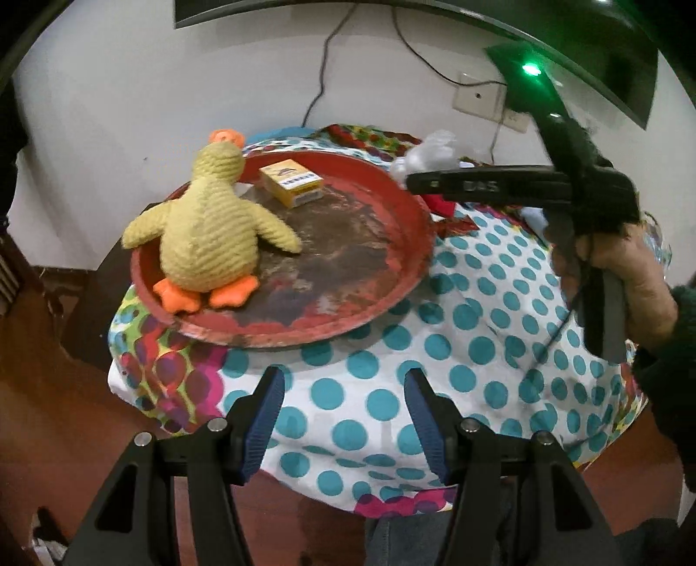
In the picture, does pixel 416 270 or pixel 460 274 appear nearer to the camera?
pixel 416 270

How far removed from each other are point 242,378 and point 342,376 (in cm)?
7.5

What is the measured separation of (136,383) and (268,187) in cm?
29.2

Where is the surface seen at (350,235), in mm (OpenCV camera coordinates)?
(8, -71, 289)

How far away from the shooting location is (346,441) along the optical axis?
16.5cm

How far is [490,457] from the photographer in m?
0.057

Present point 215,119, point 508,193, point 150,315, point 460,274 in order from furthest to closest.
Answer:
point 215,119 → point 460,274 → point 150,315 → point 508,193

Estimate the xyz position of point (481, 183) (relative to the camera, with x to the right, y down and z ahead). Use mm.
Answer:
(74, -63, 120)

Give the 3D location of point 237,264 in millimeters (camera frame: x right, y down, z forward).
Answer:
(-87, -29, 207)

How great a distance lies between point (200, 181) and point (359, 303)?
0.633 ft

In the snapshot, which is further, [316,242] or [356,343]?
[316,242]

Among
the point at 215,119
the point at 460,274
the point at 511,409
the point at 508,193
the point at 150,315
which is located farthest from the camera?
the point at 215,119

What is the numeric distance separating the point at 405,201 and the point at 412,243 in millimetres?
61

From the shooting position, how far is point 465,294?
9.70 inches

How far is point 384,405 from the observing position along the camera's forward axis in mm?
179

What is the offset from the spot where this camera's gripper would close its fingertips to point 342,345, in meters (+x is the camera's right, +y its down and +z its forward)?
(-0.001, 0.001, 0.078)

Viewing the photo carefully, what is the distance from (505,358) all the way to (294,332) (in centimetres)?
17.4

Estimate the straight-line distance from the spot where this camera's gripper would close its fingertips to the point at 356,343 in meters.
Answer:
0.080

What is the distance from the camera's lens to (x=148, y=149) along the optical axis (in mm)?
469

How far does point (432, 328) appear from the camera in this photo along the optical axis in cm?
22.1

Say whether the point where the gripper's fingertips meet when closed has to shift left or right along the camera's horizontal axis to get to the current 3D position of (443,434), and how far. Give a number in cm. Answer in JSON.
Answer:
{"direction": "right", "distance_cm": 3.1}

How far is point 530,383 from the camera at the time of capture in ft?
0.579

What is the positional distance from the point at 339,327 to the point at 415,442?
0.098 meters

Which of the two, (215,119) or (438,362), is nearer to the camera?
(438,362)

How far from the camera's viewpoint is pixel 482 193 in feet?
0.403

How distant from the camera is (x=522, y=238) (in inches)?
12.70

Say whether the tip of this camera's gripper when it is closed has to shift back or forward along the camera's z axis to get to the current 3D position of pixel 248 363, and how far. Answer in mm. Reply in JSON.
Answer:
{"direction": "forward", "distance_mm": 61}
